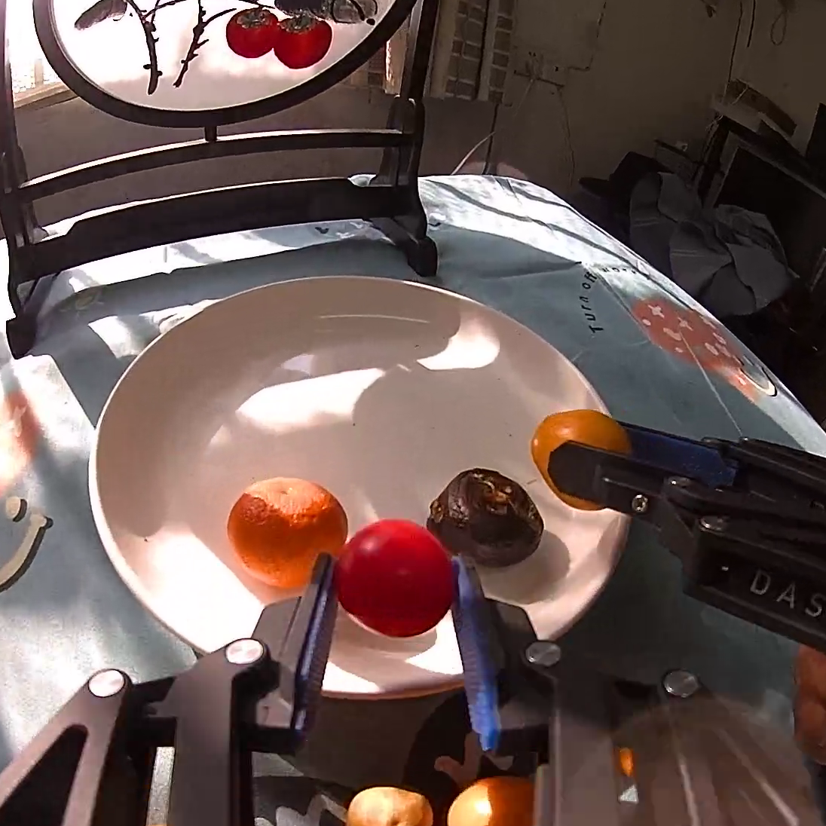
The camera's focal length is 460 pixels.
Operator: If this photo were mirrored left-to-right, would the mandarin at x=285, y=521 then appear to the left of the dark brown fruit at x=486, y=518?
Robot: no
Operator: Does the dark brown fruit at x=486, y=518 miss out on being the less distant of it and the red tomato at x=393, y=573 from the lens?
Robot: yes
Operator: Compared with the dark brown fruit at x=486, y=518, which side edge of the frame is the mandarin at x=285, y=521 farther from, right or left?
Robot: right
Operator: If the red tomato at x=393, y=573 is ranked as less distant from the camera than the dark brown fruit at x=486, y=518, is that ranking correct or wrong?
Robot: correct
